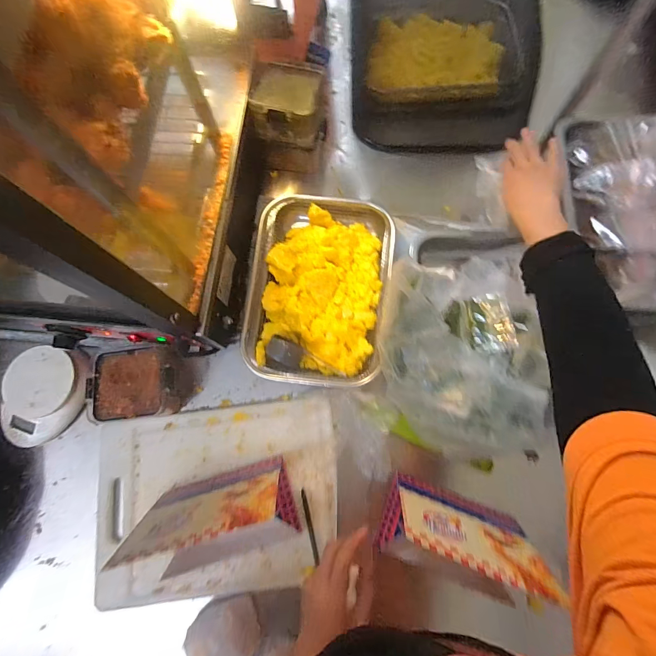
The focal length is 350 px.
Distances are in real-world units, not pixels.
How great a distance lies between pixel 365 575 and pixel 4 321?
0.647m

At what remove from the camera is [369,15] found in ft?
2.186

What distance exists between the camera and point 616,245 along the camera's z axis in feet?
1.601

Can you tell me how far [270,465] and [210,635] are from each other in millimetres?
204

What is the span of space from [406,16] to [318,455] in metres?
0.834

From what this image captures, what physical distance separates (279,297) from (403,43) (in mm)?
569

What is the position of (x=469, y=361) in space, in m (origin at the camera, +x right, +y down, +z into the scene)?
(0.183, 0.043, 0.449)

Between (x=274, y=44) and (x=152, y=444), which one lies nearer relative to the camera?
(x=152, y=444)

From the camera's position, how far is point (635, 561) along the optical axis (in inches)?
7.82

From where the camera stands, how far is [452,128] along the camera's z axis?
0.781 metres

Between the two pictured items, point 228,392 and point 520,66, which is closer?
point 228,392

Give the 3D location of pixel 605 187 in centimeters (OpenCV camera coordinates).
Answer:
(40.8, -20.6, 51.1)

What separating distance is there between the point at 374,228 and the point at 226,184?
241 mm

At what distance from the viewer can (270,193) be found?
65.6 centimetres

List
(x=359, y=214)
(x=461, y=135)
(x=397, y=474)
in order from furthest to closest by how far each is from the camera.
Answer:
1. (x=461, y=135)
2. (x=359, y=214)
3. (x=397, y=474)

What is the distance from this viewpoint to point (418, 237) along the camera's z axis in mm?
574

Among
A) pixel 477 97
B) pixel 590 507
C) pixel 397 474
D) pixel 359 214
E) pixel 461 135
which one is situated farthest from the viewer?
pixel 461 135

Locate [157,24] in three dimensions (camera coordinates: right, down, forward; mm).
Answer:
(-151, -268, 307)

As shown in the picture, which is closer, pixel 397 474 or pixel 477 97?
pixel 397 474

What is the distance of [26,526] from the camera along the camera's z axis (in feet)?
1.707

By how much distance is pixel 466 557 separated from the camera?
1.169 ft

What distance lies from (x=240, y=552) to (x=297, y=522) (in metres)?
0.086

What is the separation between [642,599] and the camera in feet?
0.592
